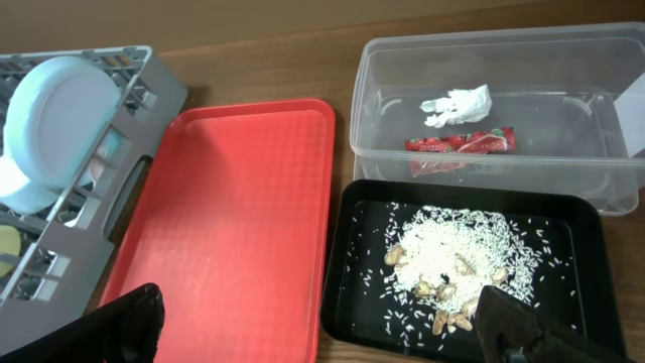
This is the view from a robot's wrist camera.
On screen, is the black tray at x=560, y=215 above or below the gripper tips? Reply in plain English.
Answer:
In the image, the black tray at x=560, y=215 is above the gripper tips.
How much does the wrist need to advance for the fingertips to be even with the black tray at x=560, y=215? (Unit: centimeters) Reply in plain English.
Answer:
The forward offset of the black tray from the gripper's fingertips along the gripper's axis is 24.4 centimeters.
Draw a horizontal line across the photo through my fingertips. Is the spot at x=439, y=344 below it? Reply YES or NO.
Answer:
YES.
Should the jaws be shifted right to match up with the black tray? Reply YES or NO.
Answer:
YES
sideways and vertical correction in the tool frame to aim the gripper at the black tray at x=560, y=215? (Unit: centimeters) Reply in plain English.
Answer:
The in-plane displacement from the gripper axis to the black tray at x=560, y=215 amounts to 26.9 centimeters right and 11.4 centimeters down.
